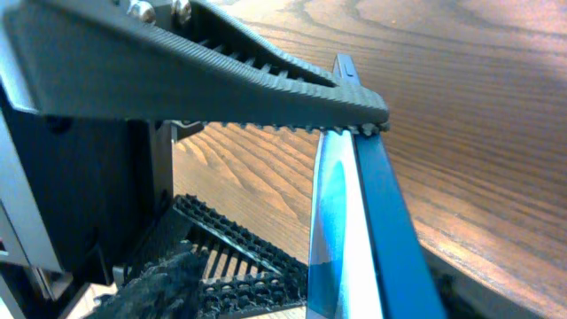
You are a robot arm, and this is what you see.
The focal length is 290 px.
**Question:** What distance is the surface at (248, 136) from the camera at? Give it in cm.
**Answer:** 35.2

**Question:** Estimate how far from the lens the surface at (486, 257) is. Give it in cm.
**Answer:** 18.5

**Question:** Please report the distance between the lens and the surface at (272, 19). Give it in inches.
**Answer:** 16.3

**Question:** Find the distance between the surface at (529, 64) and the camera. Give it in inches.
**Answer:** 8.4

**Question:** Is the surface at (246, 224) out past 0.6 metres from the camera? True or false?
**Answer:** false

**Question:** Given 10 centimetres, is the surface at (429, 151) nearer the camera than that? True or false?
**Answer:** false

